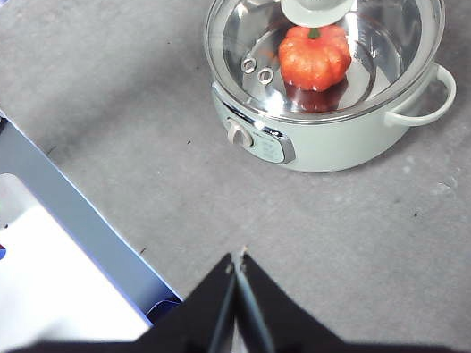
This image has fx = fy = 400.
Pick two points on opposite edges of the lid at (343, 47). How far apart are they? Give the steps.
Real size ≈ 22.8 cm
Endpoints: (206, 47), (437, 47)
Size in pixels = 437 − 206 = 231 px
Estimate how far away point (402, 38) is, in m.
0.45
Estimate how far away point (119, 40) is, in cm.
64.9
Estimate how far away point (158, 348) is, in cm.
5.7
